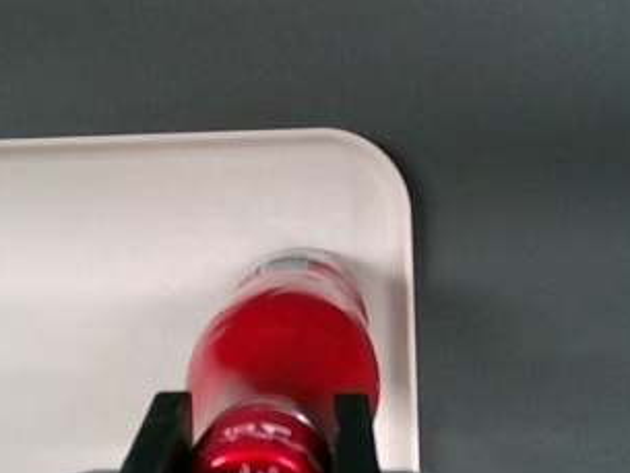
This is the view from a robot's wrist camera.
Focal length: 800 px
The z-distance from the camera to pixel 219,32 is 12.7 inches.
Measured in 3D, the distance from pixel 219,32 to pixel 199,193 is 2.6 inches.
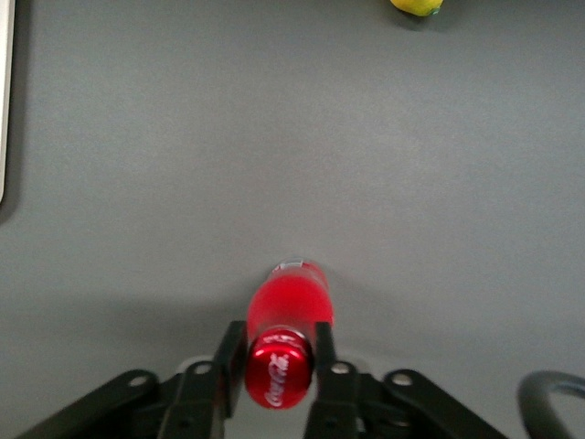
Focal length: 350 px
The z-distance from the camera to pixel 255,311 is 7.2 inches.
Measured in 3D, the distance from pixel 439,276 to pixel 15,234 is 15.2 inches.
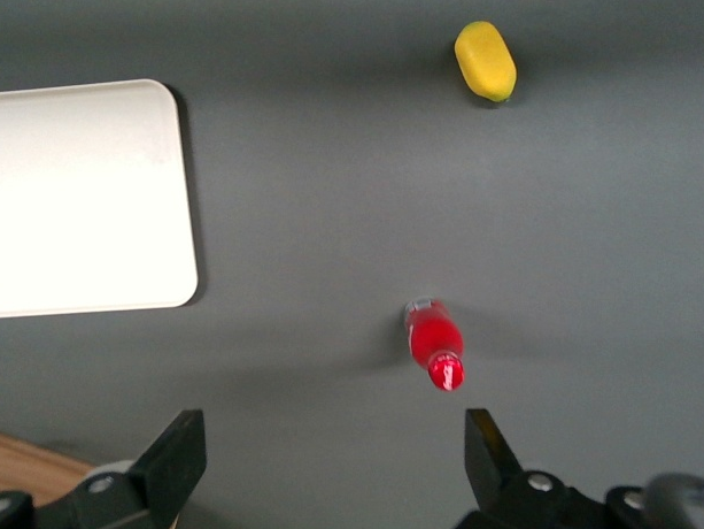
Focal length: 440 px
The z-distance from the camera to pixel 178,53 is 20.0 inches.
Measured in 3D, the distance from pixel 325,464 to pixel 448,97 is 18.7 inches.
